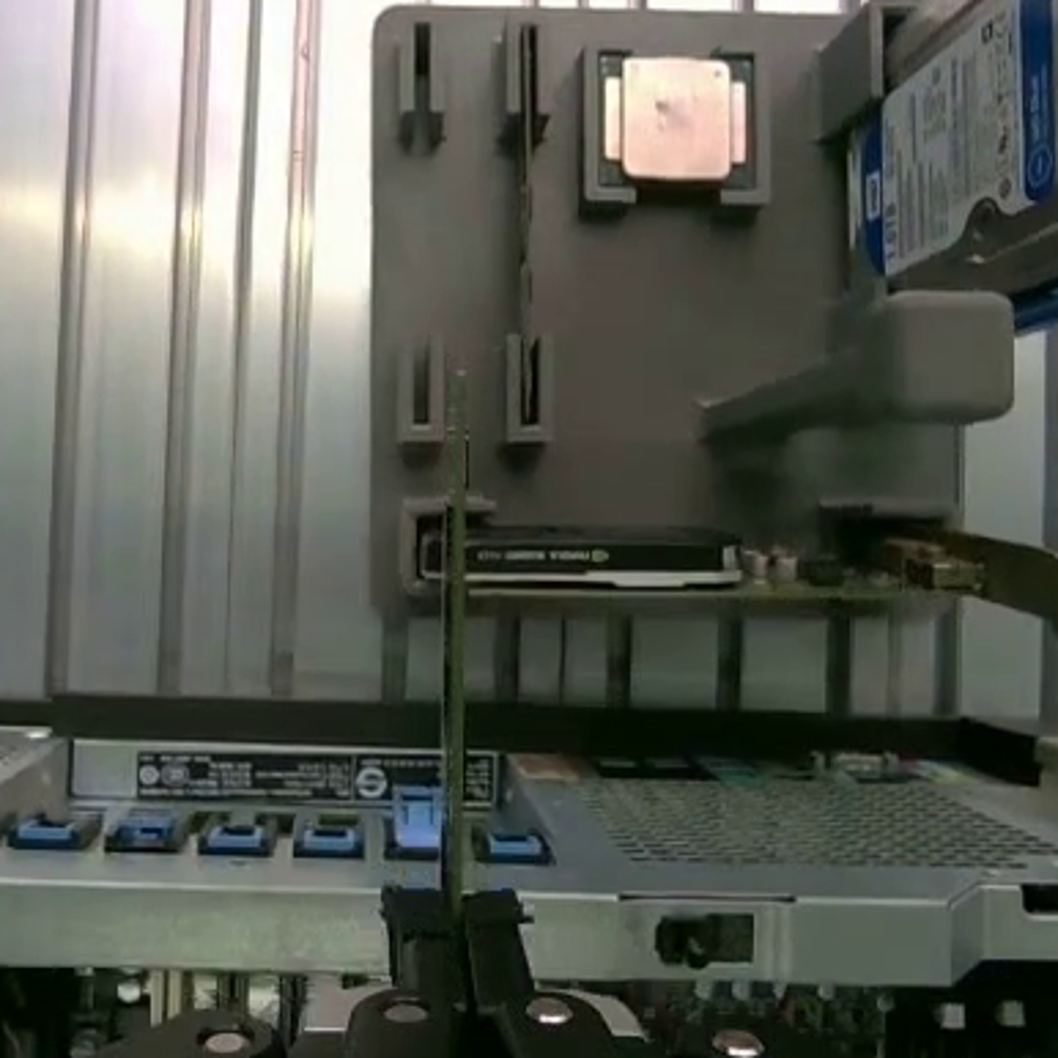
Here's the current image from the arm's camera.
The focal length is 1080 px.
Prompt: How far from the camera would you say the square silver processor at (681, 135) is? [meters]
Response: 0.370

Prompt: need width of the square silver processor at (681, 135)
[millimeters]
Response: 45

